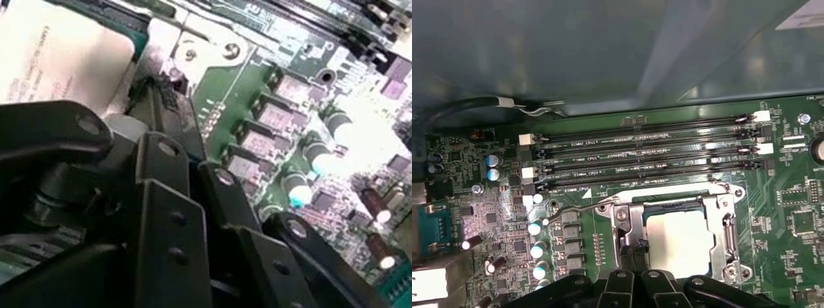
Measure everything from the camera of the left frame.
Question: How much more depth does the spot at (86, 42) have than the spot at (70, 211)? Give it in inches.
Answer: 1.6 inches

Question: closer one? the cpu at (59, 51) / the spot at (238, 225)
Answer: the spot at (238, 225)

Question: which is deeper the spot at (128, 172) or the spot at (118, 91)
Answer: the spot at (118, 91)

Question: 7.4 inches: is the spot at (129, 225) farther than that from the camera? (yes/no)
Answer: no

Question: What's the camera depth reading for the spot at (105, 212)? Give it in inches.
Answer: 4.3 inches

